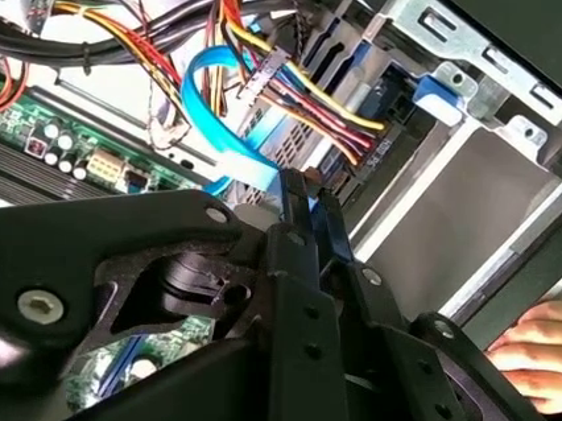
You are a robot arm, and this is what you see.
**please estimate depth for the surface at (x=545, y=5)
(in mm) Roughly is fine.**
154 millimeters.

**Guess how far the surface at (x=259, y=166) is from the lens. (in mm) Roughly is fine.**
175 millimeters.

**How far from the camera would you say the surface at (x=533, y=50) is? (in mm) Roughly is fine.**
160 millimeters.

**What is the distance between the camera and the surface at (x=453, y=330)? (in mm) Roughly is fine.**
122 millimeters.

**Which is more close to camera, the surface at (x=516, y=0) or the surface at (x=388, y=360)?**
The surface at (x=388, y=360).

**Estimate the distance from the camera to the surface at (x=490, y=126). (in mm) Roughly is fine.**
190 millimeters.

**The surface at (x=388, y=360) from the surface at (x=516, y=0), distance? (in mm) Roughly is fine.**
114 millimeters.

